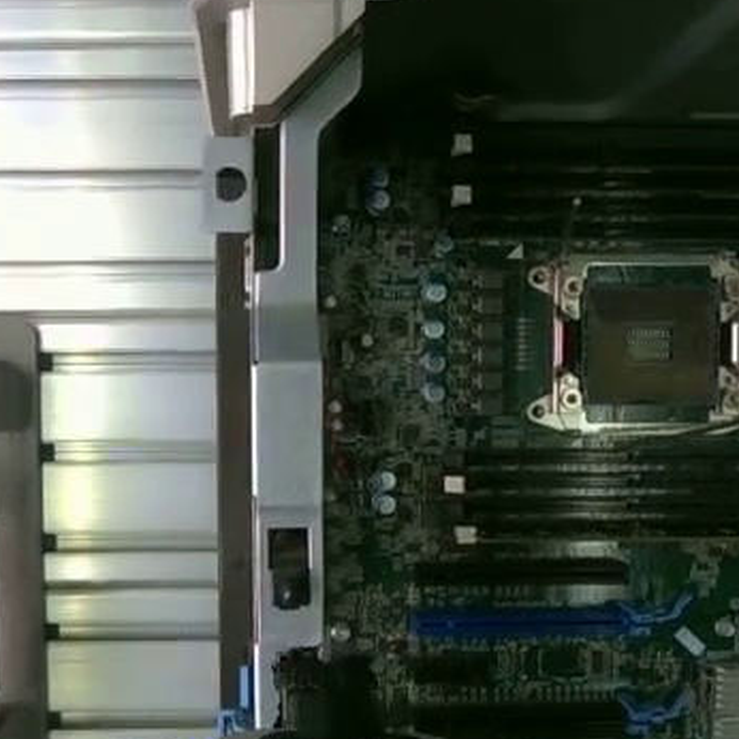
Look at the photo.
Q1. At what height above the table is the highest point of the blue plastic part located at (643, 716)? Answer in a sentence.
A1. The top of the blue plastic part located at (643, 716) is 2.8 centimetres above the table.

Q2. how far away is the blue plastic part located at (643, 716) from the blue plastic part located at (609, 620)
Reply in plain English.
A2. Straight-line distance, the blue plastic part located at (609, 620) to the blue plastic part located at (643, 716): 4.2 centimetres.

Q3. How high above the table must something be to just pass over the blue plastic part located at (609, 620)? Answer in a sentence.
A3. Measured up from the table, the highest point of the blue plastic part located at (609, 620) is at 2.7 centimetres.

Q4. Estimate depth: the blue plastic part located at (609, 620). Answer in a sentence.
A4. The photo places the blue plastic part located at (609, 620) at a depth of 34.8 centimetres.

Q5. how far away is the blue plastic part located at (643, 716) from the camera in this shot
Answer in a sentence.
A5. The scene depth at the blue plastic part located at (643, 716) is 34.5 centimetres.

